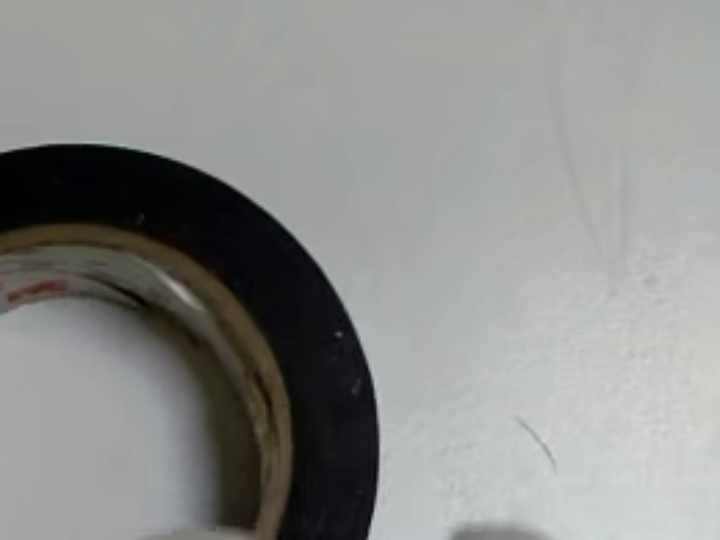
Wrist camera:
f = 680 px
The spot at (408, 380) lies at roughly 13.3 cm from the camera.
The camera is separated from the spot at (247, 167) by 13.7 cm.
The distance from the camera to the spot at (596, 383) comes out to 13.9 cm.
